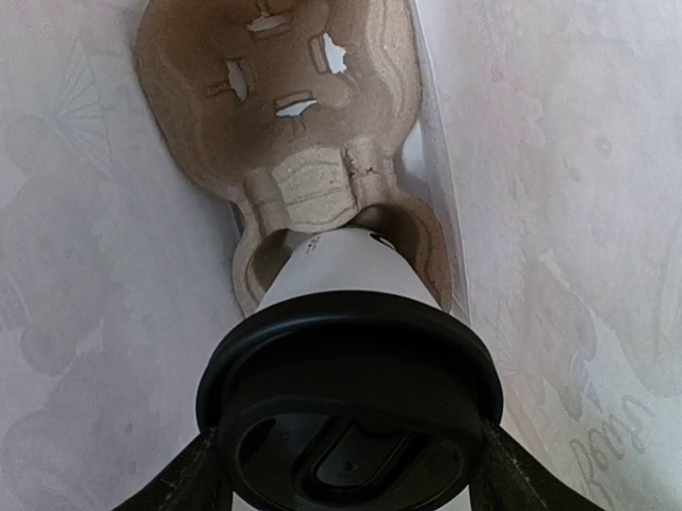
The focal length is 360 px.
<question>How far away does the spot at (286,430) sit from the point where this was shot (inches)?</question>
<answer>Close to 2.9 inches.</answer>
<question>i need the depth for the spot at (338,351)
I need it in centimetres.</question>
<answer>I'd estimate 7.6 centimetres.</answer>
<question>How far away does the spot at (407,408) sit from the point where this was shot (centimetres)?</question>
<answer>Looks like 6.7 centimetres.</answer>
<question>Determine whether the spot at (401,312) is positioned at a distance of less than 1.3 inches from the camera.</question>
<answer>No</answer>
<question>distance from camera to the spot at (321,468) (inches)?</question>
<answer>It's 3.0 inches away.</answer>
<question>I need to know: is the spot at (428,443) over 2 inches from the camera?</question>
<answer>Yes</answer>
